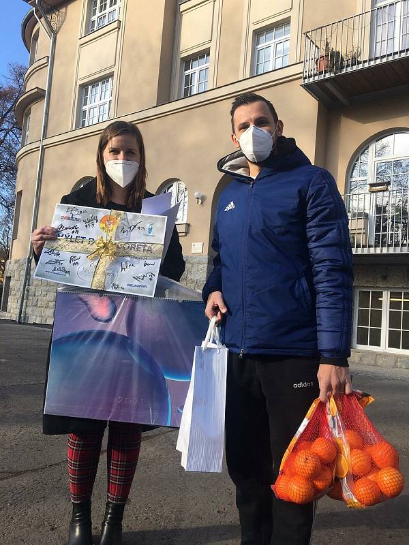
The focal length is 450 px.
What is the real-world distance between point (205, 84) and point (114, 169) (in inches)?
518

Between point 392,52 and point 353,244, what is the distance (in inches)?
164

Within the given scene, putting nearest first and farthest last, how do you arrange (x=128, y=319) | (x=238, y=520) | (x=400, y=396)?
1. (x=128, y=319)
2. (x=238, y=520)
3. (x=400, y=396)

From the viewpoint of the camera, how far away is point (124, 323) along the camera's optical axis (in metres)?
2.00

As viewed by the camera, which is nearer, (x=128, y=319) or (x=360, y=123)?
(x=128, y=319)

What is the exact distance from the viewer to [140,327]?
79.1 inches

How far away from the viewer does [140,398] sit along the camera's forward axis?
1999mm

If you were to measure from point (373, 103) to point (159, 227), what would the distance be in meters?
10.6

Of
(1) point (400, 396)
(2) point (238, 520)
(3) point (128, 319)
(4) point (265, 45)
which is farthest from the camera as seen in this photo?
(4) point (265, 45)

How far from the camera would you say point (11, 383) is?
5.32 m

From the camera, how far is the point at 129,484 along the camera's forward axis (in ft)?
6.82

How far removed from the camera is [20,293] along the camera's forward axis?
695 inches

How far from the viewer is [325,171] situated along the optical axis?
177cm

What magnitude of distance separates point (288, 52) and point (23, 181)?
40.1ft

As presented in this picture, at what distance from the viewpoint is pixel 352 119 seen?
11305mm

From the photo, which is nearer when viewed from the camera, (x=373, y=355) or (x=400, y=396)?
(x=400, y=396)

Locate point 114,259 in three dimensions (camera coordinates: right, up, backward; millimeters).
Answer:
(-411, 60, -2055)

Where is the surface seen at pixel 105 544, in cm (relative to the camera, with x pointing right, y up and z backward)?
(-43, -118, -196)

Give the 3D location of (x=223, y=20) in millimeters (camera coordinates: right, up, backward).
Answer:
(561, 7561, -13531)

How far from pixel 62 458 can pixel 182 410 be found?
5.50 feet

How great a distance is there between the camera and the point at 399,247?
979 cm

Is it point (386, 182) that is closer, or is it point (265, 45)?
point (386, 182)

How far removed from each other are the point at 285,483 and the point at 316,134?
1096 cm
